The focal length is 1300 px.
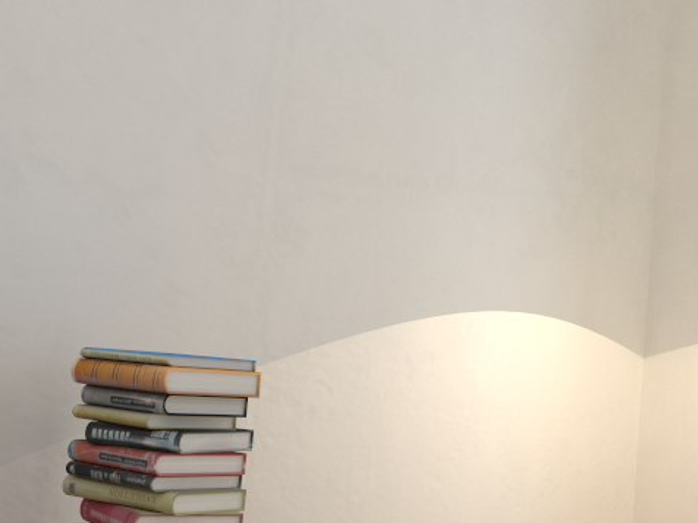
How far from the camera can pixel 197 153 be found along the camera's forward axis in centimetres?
266

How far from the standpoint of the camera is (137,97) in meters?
2.55

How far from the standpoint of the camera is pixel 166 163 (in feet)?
8.55

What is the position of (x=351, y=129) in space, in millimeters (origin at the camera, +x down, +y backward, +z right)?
(-303, -2987, 6)

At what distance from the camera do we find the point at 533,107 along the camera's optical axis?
3.50 metres

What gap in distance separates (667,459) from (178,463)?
2.15 meters

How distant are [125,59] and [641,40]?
1925 mm

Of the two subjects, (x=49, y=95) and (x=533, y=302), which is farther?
(x=533, y=302)

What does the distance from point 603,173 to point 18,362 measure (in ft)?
6.47

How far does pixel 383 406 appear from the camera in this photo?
10.1ft

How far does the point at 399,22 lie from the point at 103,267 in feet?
3.35

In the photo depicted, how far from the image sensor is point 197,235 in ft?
8.75

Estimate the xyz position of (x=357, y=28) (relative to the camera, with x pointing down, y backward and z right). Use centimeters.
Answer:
(-54, -300, 2)

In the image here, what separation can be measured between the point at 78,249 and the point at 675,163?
2.12 metres

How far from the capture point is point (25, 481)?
2387 millimetres

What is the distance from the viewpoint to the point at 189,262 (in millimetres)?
2653

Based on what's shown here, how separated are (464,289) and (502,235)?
0.21m

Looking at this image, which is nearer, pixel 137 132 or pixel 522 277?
pixel 137 132

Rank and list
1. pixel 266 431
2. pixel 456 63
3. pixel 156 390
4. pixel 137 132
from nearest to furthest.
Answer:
pixel 156 390 < pixel 137 132 < pixel 266 431 < pixel 456 63

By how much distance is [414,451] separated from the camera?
3159mm

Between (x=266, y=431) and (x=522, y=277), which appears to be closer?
(x=266, y=431)

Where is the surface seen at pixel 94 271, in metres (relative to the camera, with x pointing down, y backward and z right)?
(0.02, -2.49, -0.48)

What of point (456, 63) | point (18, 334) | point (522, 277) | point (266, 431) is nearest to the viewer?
point (18, 334)
